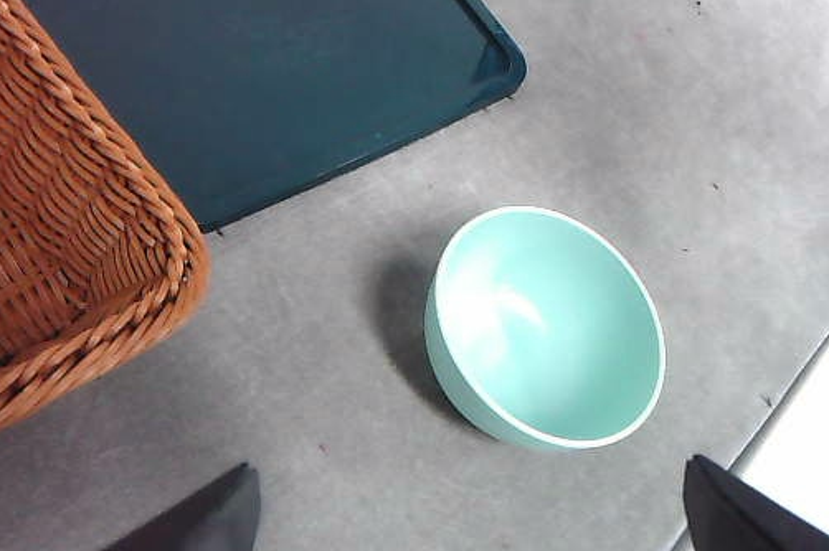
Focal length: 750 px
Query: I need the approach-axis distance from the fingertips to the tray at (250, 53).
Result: 12.3 inches.
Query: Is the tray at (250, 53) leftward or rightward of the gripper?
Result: Left.
